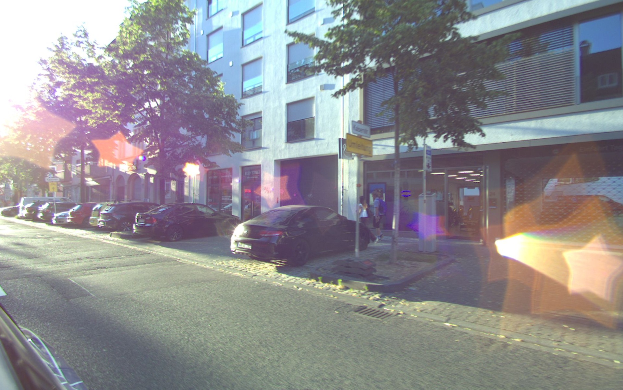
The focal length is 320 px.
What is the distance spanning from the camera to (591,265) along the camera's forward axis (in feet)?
24.0

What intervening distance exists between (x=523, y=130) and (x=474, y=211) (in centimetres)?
1353

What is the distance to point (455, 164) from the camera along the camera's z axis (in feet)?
38.0

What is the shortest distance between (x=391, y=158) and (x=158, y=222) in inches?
354

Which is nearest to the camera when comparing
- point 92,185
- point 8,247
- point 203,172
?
point 8,247

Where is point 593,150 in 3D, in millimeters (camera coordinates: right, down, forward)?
(8301, -1221, 9367)

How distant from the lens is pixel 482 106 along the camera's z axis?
21.0 feet

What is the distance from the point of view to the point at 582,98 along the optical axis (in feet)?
30.0

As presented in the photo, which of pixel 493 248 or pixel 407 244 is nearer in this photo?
pixel 493 248

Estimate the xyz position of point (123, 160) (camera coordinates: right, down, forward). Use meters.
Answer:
(-17.22, -3.10, 30.43)

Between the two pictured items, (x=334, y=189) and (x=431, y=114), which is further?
(x=334, y=189)

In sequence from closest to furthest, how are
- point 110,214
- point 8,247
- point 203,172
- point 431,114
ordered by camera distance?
1. point 431,114
2. point 8,247
3. point 110,214
4. point 203,172

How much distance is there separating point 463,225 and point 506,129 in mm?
5962

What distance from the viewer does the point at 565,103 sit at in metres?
9.30

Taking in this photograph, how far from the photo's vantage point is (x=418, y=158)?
12.2m

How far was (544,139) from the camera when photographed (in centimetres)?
940

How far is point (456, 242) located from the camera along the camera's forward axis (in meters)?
11.0

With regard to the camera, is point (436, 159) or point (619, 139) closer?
point (619, 139)

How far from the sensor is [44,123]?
20.7 metres

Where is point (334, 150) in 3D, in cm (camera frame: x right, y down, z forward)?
(125, -186, 1445)

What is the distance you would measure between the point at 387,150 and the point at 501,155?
3.83 m

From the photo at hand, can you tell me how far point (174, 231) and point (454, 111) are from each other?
33.6ft

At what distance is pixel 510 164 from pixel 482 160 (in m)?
0.86
